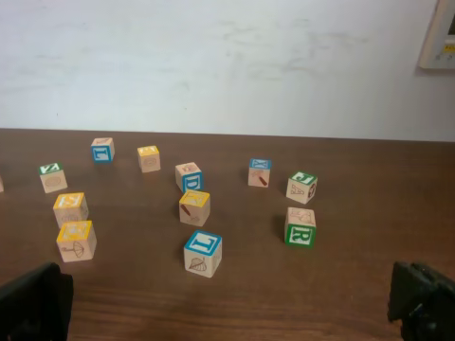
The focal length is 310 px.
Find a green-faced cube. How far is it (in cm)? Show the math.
Position in the image: (300, 224)
Edges: (298, 245), (303, 208)
Apparent size = sqrt((303 - 298)^2 + (245 - 208)^2) = 37 px
Physical size: about 4.2 cm
Distance = focal length * physical size / apparent size = 310 * 4.2 / 37 = 35.2 cm
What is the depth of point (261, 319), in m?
0.271
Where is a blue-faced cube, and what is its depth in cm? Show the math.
Position in the image: (101, 146)
Edges: (102, 137), (102, 162)
Apparent size = 162 - 137 = 25 px
Physical size: about 4.2 cm
Distance = focal length * physical size / apparent size = 310 * 4.2 / 25 = 52.1 cm
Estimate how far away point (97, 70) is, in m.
0.584
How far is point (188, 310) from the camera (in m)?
0.279
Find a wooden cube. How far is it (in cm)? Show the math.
Position in the image: (203, 247)
Edges: (195, 273), (209, 233)
Apparent size = sqrt((209 - 195)^2 + (273 - 233)^2) = 42 px
Physical size: about 4.3 cm
Distance = focal length * physical size / apparent size = 310 * 4.3 / 42 = 31.7 cm
